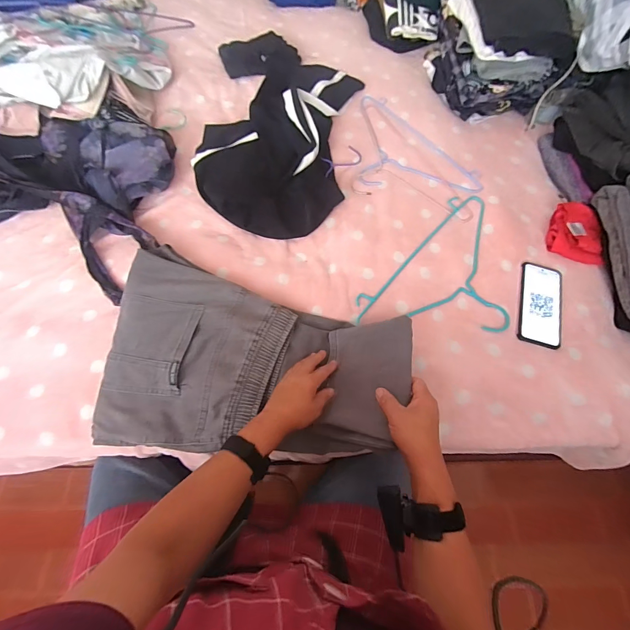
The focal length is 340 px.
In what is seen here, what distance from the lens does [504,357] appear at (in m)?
0.589

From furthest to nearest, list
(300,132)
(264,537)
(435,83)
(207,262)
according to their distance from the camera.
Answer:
1. (435,83)
2. (300,132)
3. (207,262)
4. (264,537)

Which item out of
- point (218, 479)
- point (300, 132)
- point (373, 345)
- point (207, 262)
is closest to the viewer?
point (218, 479)

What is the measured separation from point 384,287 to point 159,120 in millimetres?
641

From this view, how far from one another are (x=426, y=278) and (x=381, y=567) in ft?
1.565

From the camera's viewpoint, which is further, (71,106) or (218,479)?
(71,106)

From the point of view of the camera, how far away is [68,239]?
0.666 meters

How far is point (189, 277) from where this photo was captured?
23.58 inches

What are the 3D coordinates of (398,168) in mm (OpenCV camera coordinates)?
(193, -337, 773)

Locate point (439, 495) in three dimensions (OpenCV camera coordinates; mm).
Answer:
(146, 213, 396)

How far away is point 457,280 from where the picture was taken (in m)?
0.660

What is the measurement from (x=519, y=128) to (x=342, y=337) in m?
0.754

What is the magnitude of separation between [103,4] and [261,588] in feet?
4.192

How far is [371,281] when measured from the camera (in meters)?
0.643

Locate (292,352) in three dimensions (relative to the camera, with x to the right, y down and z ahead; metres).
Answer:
(-0.039, 0.066, 0.590)

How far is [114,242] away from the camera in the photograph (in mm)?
657

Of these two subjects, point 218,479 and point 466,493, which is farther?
point 466,493

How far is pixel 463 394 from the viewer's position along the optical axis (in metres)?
0.580

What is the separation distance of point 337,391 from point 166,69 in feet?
2.892

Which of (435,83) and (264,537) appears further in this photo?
(435,83)

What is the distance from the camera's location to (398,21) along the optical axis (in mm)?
924

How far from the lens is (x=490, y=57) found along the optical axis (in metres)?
0.739

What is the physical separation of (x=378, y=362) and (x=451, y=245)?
0.332 m
